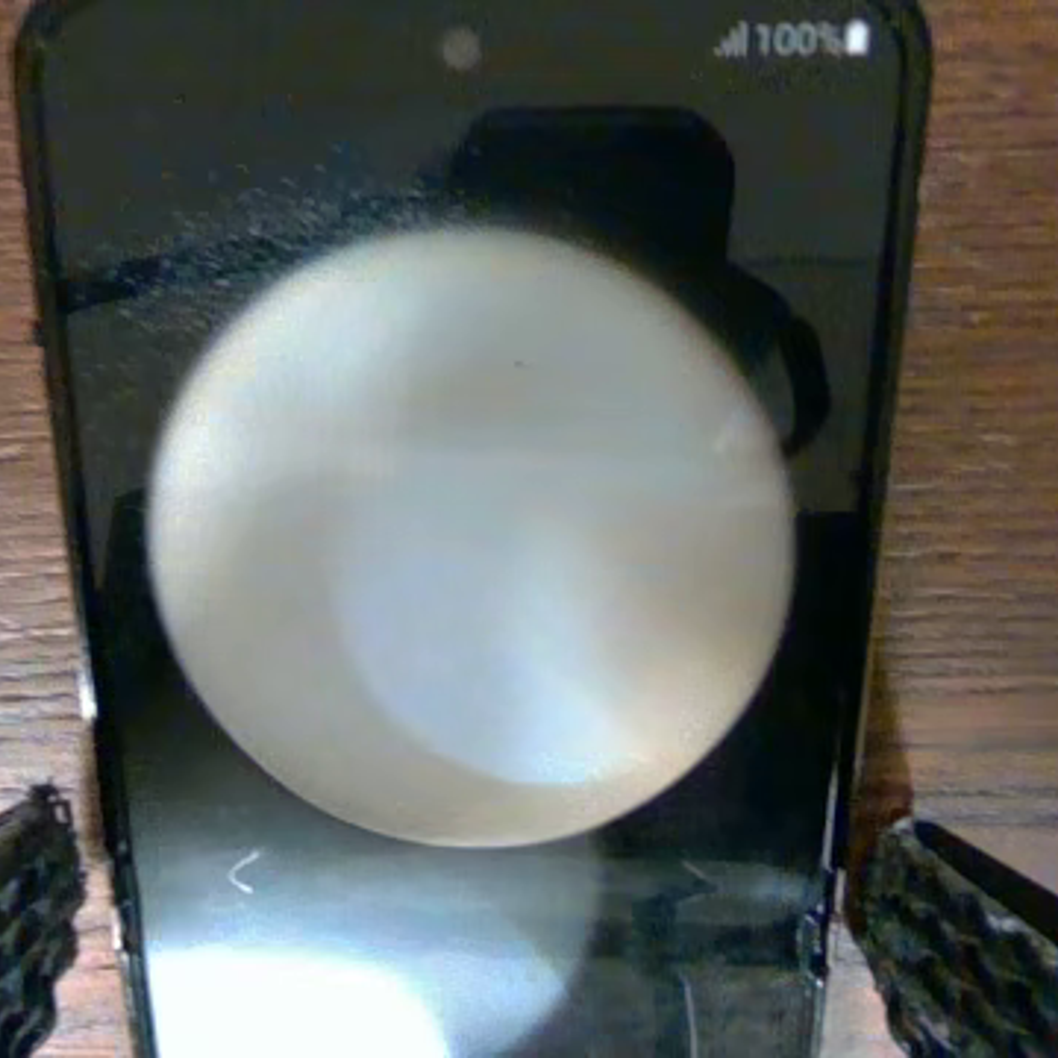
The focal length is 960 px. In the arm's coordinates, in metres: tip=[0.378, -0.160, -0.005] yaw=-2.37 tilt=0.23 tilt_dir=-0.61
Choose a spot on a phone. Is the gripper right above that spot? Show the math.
Phone: pixel (260, 130)
Where the gripper would land: (485, 860)
Offset right in the image ≈ -0.019 m
Offset up in the image ≈ 0.069 m
Image right, in the arm's axes = (cos(yaw), sin(yaw)) = (cos(-2.37), sin(-2.37)) = (-0.717, -0.697)
Image up, in the arm's axes = (-sin(yaw), cos(yaw)) = (0.697, -0.717)
Move = offset right * image right + offset up * image up = -0.019 * (-0.717, -0.697) + 0.069 * (0.697, -0.717) = (0.062, -0.036) m
New position = tip + move = (0.378, -0.160) + (0.062, -0.036) = (0.440, -0.196) m
Length of the move = sqrt(0.062^2 + (-0.036)^2) = 0.072 m
Lined up (within 0.02 m)? 0.072 >= 0.02, so no
